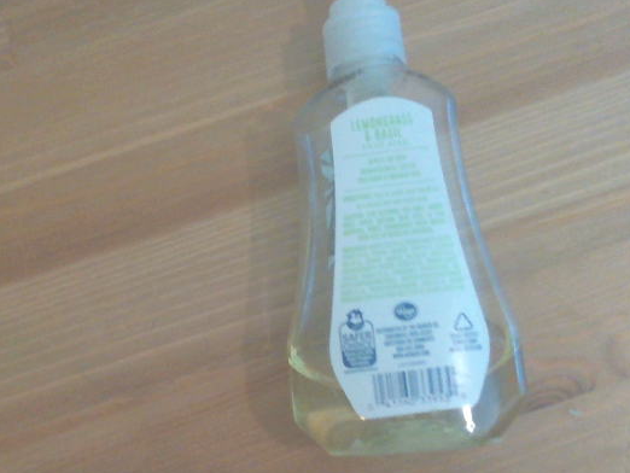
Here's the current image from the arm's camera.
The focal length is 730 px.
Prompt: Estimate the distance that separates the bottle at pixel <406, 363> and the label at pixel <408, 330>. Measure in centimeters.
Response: 1.0 cm.

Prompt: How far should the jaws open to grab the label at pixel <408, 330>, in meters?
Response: 0.040 m.

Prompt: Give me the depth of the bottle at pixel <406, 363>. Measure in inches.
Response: 8.7 in.

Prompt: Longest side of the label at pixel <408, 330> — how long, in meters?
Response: 0.101 m.

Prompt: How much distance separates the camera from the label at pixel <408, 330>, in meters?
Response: 0.223 m.

